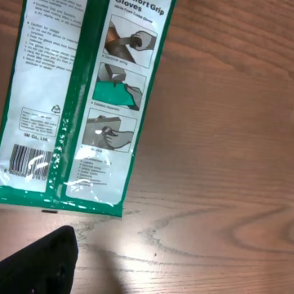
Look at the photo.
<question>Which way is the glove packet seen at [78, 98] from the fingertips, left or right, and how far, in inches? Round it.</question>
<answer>4 inches to the left, more or less.</answer>
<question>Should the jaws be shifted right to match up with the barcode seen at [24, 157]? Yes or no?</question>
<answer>no</answer>
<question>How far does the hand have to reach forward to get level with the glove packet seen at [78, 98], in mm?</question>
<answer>189 millimetres.</answer>
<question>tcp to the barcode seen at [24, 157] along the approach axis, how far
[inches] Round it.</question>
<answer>6 inches ahead.</answer>
